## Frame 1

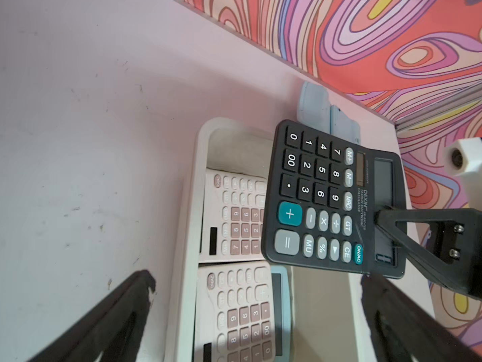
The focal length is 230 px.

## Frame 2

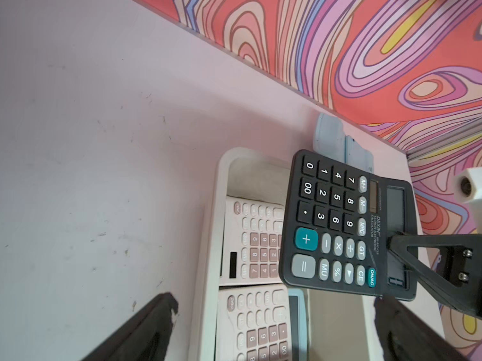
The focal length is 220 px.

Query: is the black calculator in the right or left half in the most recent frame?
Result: Right
